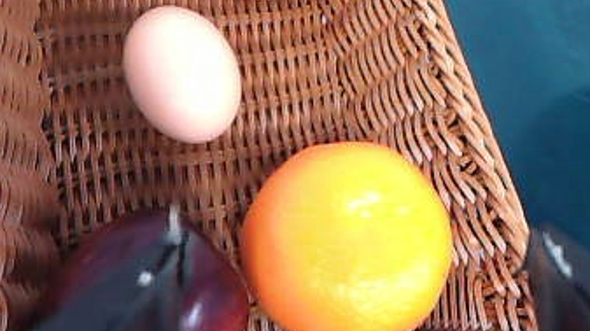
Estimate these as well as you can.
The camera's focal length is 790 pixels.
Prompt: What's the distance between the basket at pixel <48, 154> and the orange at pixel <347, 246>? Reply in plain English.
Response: I'd say 5.1 inches.

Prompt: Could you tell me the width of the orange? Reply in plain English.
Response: About 2.9 inches across.

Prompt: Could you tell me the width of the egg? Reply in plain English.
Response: 1.7 inches or so.

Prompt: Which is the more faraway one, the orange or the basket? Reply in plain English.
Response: The basket lies farther out.

